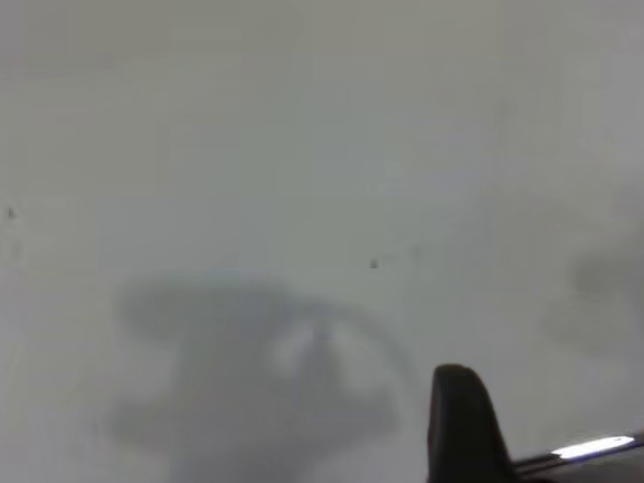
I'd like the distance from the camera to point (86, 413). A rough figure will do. Looks like 0.39 m.
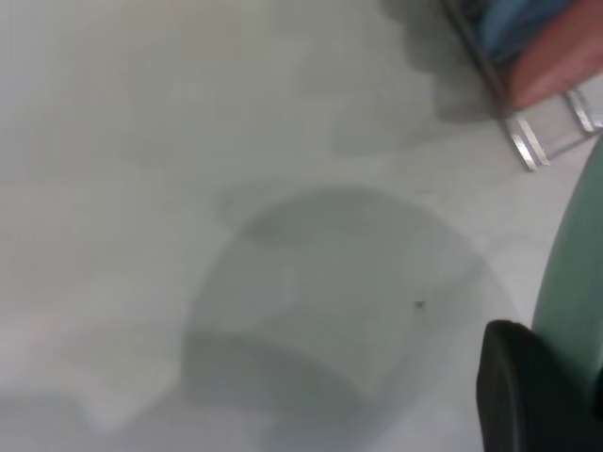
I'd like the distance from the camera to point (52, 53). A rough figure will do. Looks like 0.24 m.
